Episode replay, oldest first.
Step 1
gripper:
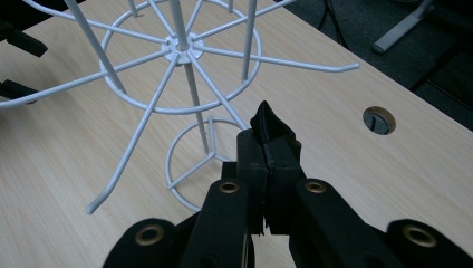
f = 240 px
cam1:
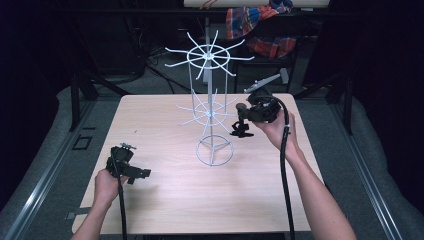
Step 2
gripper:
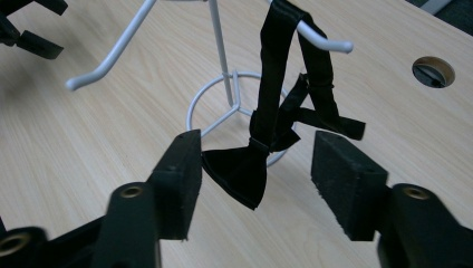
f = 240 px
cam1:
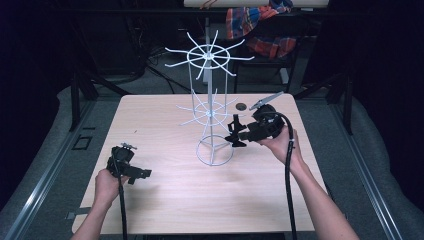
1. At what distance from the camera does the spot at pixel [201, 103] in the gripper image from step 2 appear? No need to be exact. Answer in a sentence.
It's roughly 32 centimeters from the lens.
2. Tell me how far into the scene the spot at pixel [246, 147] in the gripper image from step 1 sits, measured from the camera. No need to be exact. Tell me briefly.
10 centimeters.
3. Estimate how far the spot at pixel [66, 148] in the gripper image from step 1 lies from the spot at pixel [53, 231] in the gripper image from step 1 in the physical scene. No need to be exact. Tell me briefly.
Straight line: 11 centimeters.
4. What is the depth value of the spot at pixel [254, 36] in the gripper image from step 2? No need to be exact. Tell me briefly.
Close to 36 centimeters.
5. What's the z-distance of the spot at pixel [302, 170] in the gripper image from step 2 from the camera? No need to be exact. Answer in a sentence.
Its depth is about 28 centimeters.
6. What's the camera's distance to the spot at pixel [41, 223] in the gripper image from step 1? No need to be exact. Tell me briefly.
Roughly 30 centimeters from the viewpoint.
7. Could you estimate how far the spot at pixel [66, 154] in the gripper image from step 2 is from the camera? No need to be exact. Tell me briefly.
Approximately 31 centimeters.
